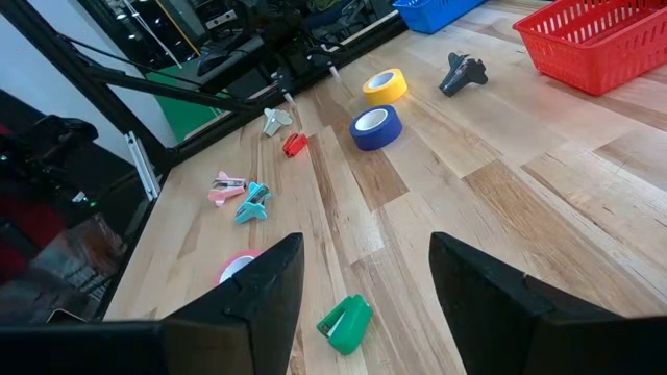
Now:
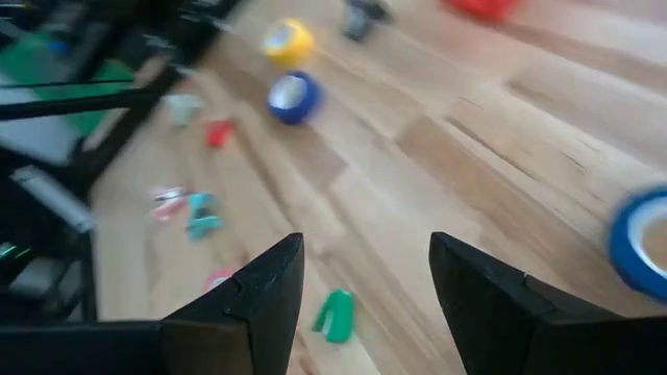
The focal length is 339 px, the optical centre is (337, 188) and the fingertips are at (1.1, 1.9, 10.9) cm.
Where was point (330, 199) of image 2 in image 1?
[380, 216]
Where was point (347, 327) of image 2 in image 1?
[355, 335]
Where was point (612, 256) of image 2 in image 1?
out of view
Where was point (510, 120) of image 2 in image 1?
[595, 179]
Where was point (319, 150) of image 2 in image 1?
[384, 174]
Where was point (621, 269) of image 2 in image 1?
out of view
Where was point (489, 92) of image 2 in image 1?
[576, 152]
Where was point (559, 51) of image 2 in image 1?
[663, 128]
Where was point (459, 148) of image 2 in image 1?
[531, 195]
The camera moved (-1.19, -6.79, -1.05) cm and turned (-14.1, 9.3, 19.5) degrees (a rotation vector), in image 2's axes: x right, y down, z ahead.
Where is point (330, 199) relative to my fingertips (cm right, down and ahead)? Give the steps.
Same point in image 1: (380, 216)
Lens distortion: small
With the camera's turn undone = (380, 216) rotated by (14.1, -9.3, -19.5) degrees = (318, 127)
Parallax in y = 127 − 199 = -72 px
Pixels from centre = 127 − 188 = -61 px
Depth = (focal length × move down − pixels from centre × move ahead) ÷ parallax = (339 × (-6.79) − (-61) × (-1.05)) ÷ (-72) = (-2301.81 − 64.05) ÷ (-72) = -2365.86 ÷ (-72) = 32.9 cm
Right of the camera = (x − centre x) × depth ÷ focal length = (330 − 337) × 32.9 ÷ 339 = -0.7 cm
Down from the camera = (y − centre y) × depth ÷ focal length = (199 − 188) × 32.9 ÷ 339 = 1.1 cm
From the fingertips = (right, down, depth) − fingertips = (-0.7, 1.1, 32.9) − (1.1, 1.9, 10.9) = (-1.8, -0.8, 22.0) cm
Between the fingers? no
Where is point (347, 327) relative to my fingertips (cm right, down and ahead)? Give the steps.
Same point in image 1: (355, 335)
Lens distortion: small
With the camera's turn undone = (355, 335) rotated by (14.1, -9.3, -19.5) degrees = (332, 240)
Parallax in y = 240 − 327 = -87 px
Pixels from centre = 240 − 188 = 52 px
Depth = (focal length × move down − pixels from centre × move ahead) ÷ parallax = (339 × (-6.79) − 52 × (-1.05)) ÷ (-87) = (-2301.81 − (-54.6)) ÷ (-87) = -2247.21 ÷ (-87) = 25.8 cm
Right of the camera = (x − centre x) × depth ÷ focal length = (347 − 337) × 25.8 ÷ 339 = 0.8 cm
Down from the camera = (y − centre y) × depth ÷ focal length = (327 − 188) × 25.8 ÷ 339 = 10.6 cm
From the fingertips = (right, down, depth) − fingertips = (0.8, 10.6, 25.8) − (1.1, 1.9, 10.9) = (-0.3, 8.7, 14.9) cm
Between the fingers? no
